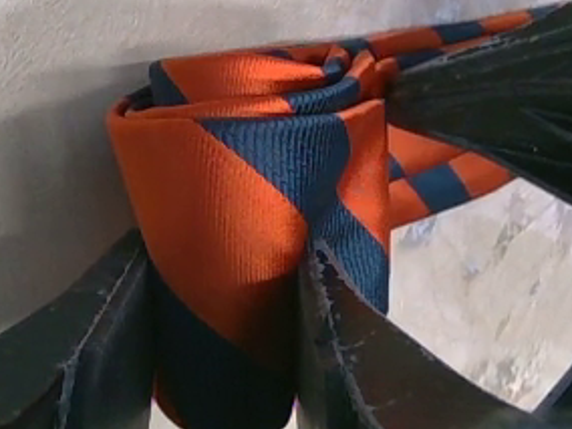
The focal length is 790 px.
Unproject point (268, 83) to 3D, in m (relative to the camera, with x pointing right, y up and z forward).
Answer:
(-0.003, 0.022, 0.128)

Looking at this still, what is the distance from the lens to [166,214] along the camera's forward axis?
0.122 meters

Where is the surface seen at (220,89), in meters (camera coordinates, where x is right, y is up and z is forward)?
(-0.011, 0.020, 0.125)

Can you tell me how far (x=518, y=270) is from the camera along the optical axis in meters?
0.338

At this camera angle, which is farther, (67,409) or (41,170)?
(41,170)

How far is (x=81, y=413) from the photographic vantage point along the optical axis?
0.080 meters

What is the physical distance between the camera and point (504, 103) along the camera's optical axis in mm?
197

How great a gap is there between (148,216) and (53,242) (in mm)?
39

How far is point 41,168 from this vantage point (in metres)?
0.147

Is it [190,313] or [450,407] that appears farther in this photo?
[190,313]

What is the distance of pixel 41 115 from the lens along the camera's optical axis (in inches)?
5.66

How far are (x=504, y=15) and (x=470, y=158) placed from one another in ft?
0.181

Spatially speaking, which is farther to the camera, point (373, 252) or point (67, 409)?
point (373, 252)

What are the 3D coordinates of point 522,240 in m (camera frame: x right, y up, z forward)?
(0.099, -0.010, 0.335)

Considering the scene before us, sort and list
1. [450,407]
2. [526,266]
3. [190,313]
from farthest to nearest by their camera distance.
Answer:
[526,266] > [190,313] > [450,407]

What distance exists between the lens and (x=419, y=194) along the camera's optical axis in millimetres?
232

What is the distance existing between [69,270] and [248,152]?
5.8 centimetres

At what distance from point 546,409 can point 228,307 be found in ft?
1.066

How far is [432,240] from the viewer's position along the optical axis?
10.75 inches

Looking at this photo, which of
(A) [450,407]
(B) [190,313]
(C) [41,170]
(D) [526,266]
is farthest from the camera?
(D) [526,266]

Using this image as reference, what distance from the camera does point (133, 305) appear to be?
0.112 metres

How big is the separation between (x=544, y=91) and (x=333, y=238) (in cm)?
7.5

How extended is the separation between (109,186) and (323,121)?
54mm
